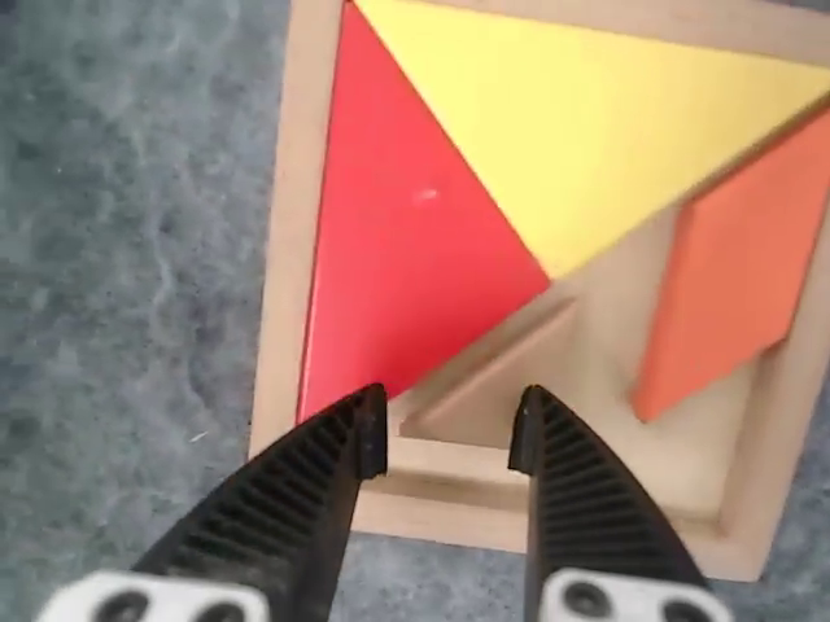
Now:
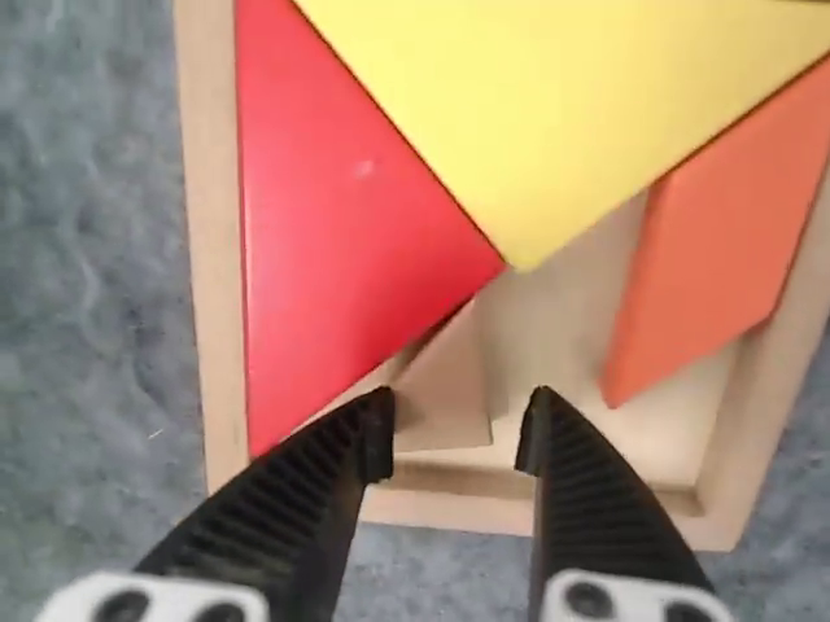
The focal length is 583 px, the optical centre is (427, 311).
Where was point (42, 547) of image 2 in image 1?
[61, 556]
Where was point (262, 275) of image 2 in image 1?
[330, 275]
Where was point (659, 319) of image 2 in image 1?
[686, 335]
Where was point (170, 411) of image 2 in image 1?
[216, 413]
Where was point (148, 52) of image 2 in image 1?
[250, 80]
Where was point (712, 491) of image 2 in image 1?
[733, 515]
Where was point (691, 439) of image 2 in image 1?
[714, 462]
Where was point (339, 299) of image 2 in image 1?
[397, 302]
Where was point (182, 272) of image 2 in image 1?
[250, 276]
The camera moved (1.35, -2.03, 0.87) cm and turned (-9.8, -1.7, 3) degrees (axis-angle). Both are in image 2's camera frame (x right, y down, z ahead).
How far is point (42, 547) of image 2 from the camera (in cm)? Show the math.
Match in image 1: (61, 556)
Lens distortion: small
Corrected for the turn = (61, 556) rotated by (9.8, 1.7, -3) degrees = (114, 459)
Disparity in y = 459 - 547 = -88 px
Pixels from centre = 459 - 311 = 148 px
Depth = (focal length * move down - pixels from centre * move ahead) / disparity = (583 * (-2.03) - 148 * 0.87) / (-88) = (-1183.49 - 128.76) / (-88) = -1312.25 / (-88) = 14.9 cm
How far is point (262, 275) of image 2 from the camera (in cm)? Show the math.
Match in image 1: (330, 275)
Lens distortion: small
Corrected for the turn = (330, 275) rotated by (9.8, 1.7, -3) degrees = (341, 178)
Disparity in y = 178 - 275 = -97 px
Pixels from centre = 178 - 311 = -133 px
Depth = (focal length * move down - pixels from centre * move ahead) / disparity = (583 * (-2.03) - (-133) * 0.87) / (-97) = (-1183.49 - (-115.71)) / (-97) = -1067.78 / (-97) = 11.0 cm
